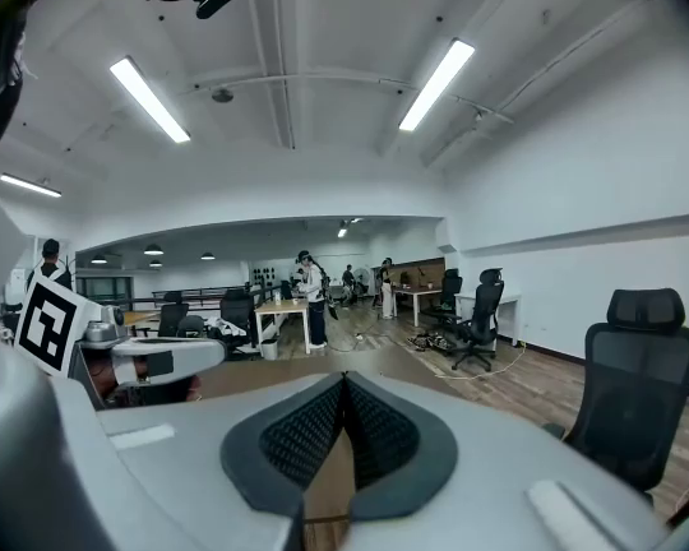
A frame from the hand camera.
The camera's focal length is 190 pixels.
How far away from the viewer does pixel (467, 241) sit? Answer: 9.9 ft
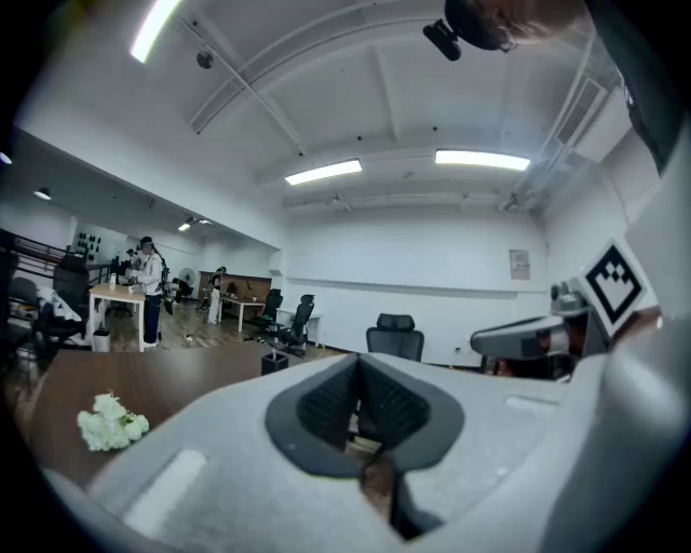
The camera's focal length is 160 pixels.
How far away from the viewer does pixel (272, 154) sit? Answer: 7.7 ft
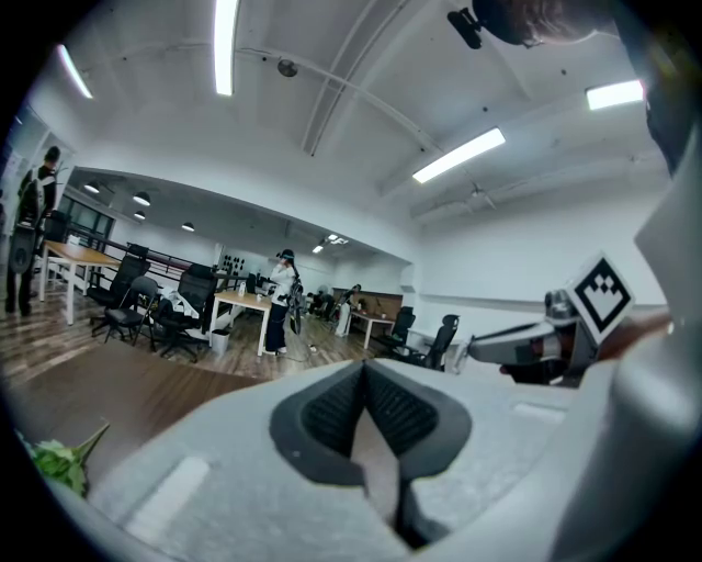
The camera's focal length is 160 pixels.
How far away from the viewer does pixel (378, 217) sit? Answer: 10.3 ft
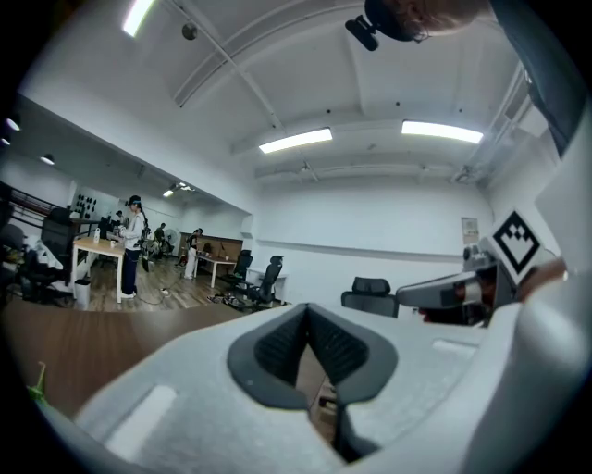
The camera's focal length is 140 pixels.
How far away from the viewer does pixel (371, 154) sit? Answer: 7.9 ft
